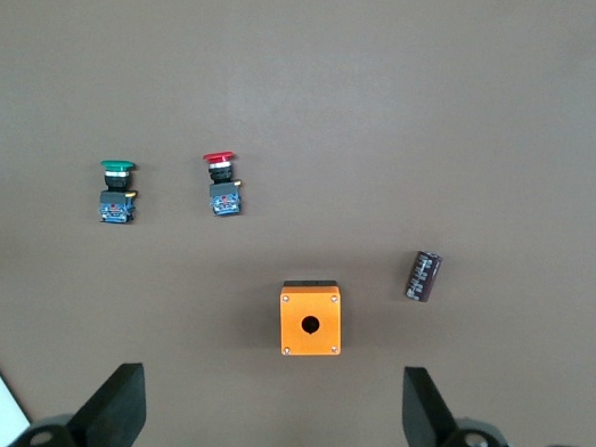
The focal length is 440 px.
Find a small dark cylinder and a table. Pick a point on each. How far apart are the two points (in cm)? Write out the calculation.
Small dark cylinder: at (422, 276), depth ≈ 56.6 cm
Table: at (276, 414), depth ≈ 61.6 cm
Offset in the image plane ≈ 27.7 cm
Depth offset = 61.6 − 56.6 = 5.0 cm
Distance = √(offset in the image plane² + depth offset²) = √(27.7² + 5.0²) = 28.1 cm
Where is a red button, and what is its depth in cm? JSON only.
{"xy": [222, 184], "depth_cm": 54.8}
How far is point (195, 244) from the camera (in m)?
0.587
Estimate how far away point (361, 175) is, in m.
0.572
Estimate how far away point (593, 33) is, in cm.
54.5
